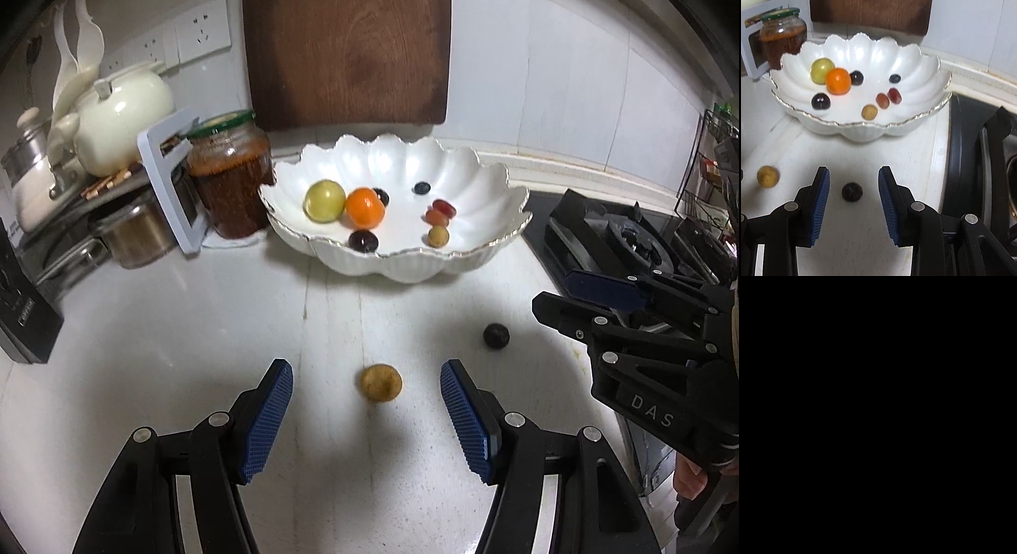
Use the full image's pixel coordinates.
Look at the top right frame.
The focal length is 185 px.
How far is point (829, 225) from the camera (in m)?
0.169
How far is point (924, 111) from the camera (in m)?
0.253
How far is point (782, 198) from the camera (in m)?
0.190
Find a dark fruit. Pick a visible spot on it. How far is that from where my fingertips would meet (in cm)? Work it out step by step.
Where the fingertips would meet: pixel (854, 172), depth: about 12.9 cm
Dark fruit: pixel (852, 192), depth: about 18.6 cm
Forward = object depth - fingertip depth = 18.6 - 12.9 = 5.7 cm
Right of the fingertips: about -0.3 cm
Down from the fingertips: about 3.9 cm
Straight-line distance = sqrt(forward^2 + right^2 + down^2) = sqrt(5.7^2 + (-0.3)^2 + 3.9^2) = 6.9 cm
